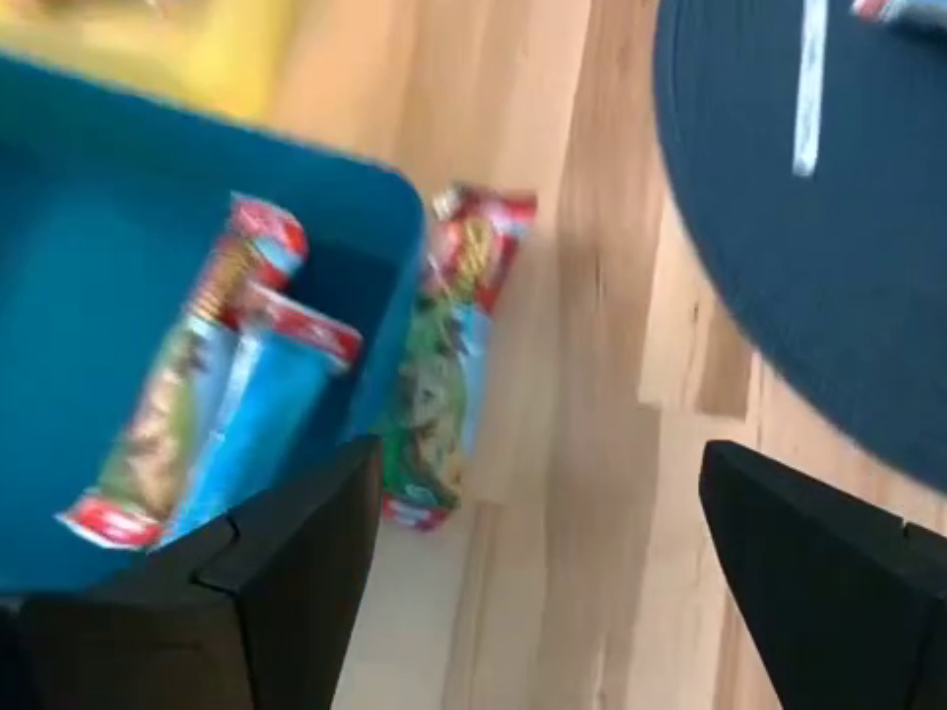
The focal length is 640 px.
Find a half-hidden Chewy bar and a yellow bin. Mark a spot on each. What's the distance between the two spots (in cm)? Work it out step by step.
Half-hidden Chewy bar: at (119, 513), depth ≈ 22.1 cm
Yellow bin: at (219, 52), depth ≈ 22.4 cm
Difference in the image plane ≈ 16.6 cm
Depth difference = 22.4 - 22.1 = 0.3 cm
Straight-line distance = sqrt(difference in the image plane^2 + depth difference^2) = sqrt(16.6^2 + 0.3^2) = 16.6 cm
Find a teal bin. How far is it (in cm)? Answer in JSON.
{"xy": [48, 186], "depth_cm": 26.7}
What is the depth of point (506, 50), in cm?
28.4
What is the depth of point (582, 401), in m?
0.256
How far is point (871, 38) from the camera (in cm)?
28.5
